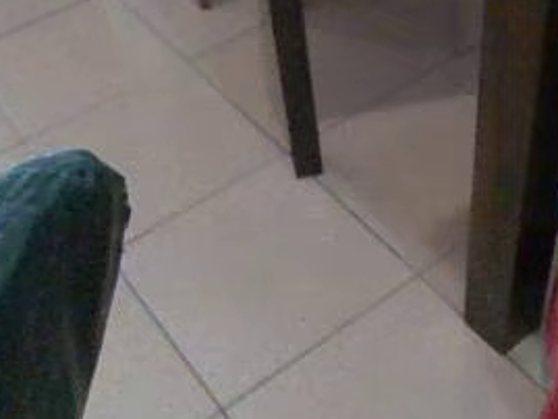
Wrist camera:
> Guess how far pixel 388,372 is from the lens. I need it in centimetres. Just the number.
91
> Guess how far pixel 428,281 is from the lens. I need it in centimetres. Just the number.
98
> Guess how far pixel 515,175 is from the lens. I need it in centimetres. Just the number.
70
> Guess how far pixel 409,260 is from the lens. I need it in centimetres. Just the number.
100
